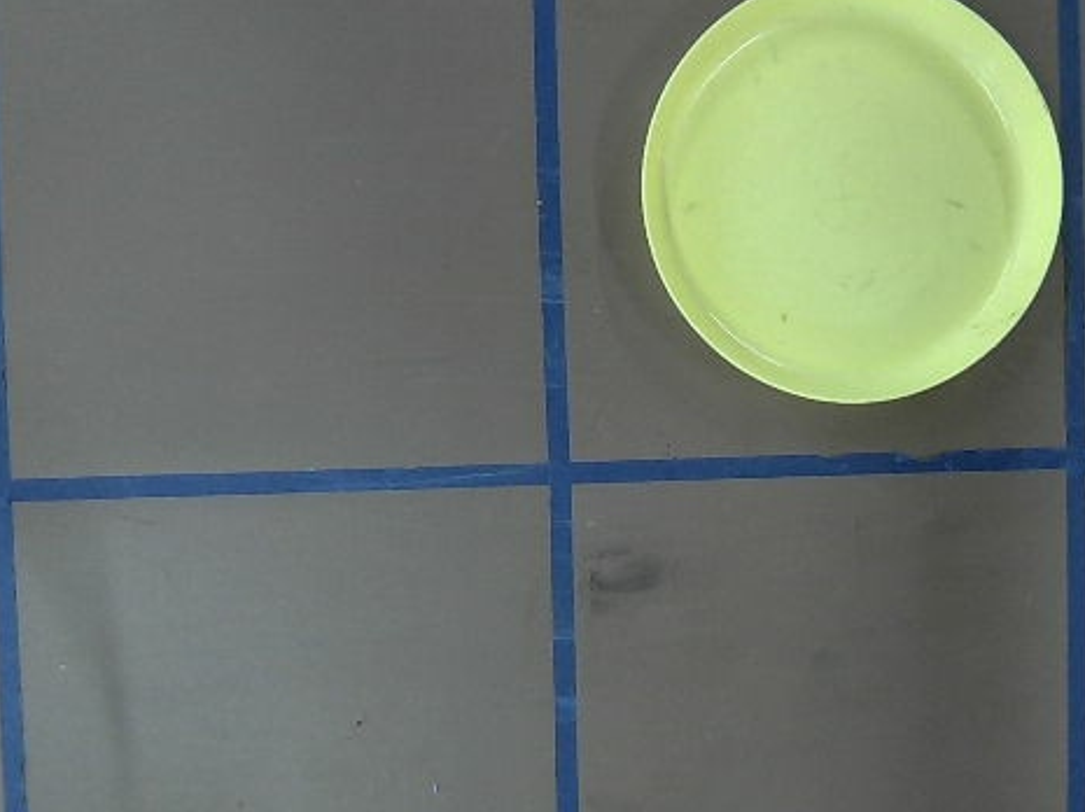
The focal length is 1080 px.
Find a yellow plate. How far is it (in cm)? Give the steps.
Pixel: (852, 176)
Edges: (702, 37), (1002, 337)
Apparent span = √((1002 − 702)² + (337 − 37)²) = 424 px
Physical span ≈ 18.5 cm
Distance from the camera = focal length × physical span / apparent span = 1080 × 18.5 / 424 = 47.1 cm
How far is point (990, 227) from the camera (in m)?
0.487
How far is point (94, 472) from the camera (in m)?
0.475
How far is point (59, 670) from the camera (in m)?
0.479
